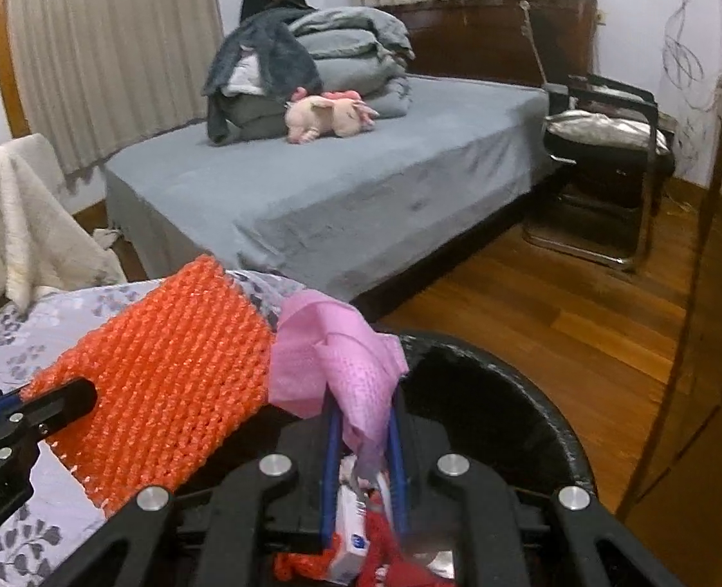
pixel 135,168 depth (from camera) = 1444 mm
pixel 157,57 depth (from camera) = 2022 mm
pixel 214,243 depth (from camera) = 753 mm
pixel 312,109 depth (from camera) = 1191 mm
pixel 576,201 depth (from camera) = 1628 mm
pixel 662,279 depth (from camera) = 1146 mm
